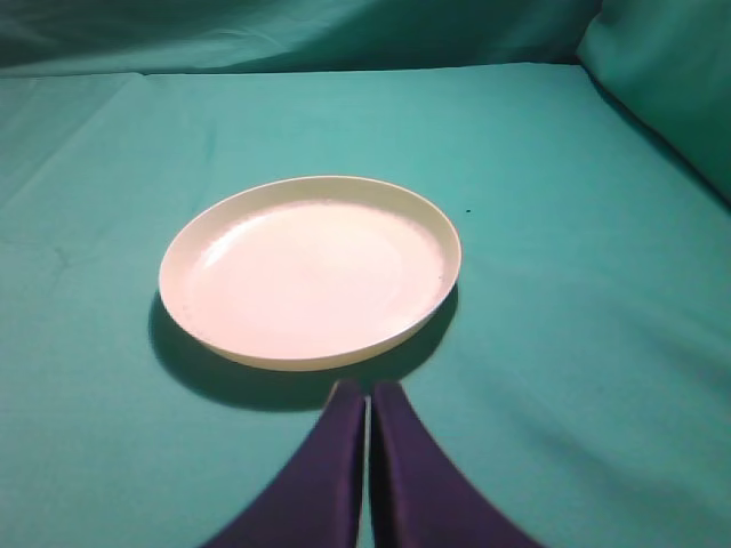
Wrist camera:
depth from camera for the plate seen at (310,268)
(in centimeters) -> 36.4
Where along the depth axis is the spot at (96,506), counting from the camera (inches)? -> 9.4
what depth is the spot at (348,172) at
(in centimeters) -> 46.9
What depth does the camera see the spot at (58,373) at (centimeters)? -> 30.2
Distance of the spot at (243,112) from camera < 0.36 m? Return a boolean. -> false
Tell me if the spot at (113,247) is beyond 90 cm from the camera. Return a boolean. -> false
